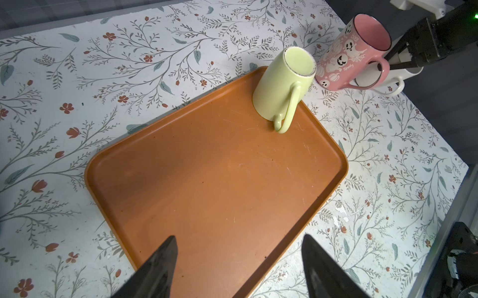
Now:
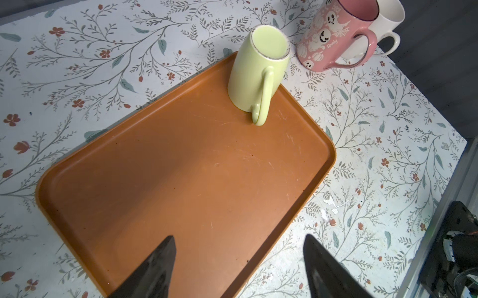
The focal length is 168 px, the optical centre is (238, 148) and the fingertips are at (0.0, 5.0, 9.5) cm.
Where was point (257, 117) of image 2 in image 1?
[280, 126]
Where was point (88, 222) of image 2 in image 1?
[126, 205]
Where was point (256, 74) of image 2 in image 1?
[284, 87]
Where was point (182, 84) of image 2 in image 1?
[213, 91]
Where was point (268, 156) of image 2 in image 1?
[286, 162]
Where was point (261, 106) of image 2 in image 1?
[286, 116]
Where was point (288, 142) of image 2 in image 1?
[305, 151]
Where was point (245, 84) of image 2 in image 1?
[272, 95]
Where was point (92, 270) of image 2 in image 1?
[128, 249]
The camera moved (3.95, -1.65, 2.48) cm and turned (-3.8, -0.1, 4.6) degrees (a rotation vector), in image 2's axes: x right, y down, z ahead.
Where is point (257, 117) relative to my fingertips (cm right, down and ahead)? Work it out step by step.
Same point in image 1: (280, 126)
Lens distortion: small
Without the rotation = (280, 126) rotated by (3.8, 0.1, -4.6) degrees = (278, 111)
Shift in x = 278 - 257 = 21 px
Pixels from centre = 278 - 238 = 40 px
Depth = (focal length * move right - pixels from centre * move ahead) / shift = (168 * 3.95 - 40 * 2.48) / 21 = (663.6 - 99.2) / 21 = 564.4 / 21 = 26.9 cm
Right of the camera ≈ 3.0 cm
Down from the camera ≈ -4.7 cm
From the fingertips = (right, down, depth) - fingertips = (3.0, -4.7, 26.9) - (0.0, 5.0, 9.5) = (3.0, -9.7, 17.4) cm
Would closing now pinch that exact spot? no
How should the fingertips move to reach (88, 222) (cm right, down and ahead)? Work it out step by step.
Same point in image 1: (126, 205)
Lens distortion: small
Without the rotation = (126, 205) rotated by (3.8, 0.1, -4.6) degrees = (133, 201)
Shift in x = 133 - 88 = 45 px
Pixels from centre = 133 - 238 = -105 px
Depth = (focal length * move right - pixels from centre * move ahead) / shift = (168 * 3.95 - (-105) * 2.48) / 45 = (663.6 - (-260.4)) / 45 = 924 / 45 = 20.5 cm
Right of the camera ≈ -18.4 cm
Down from the camera ≈ 8.5 cm
From the fingertips = (right, down, depth) - fingertips = (-18.4, 8.5, 20.5) - (0.0, 5.0, 9.5) = (-18.4, 3.5, 11.0) cm
Would closing now pinch that exact spot? no
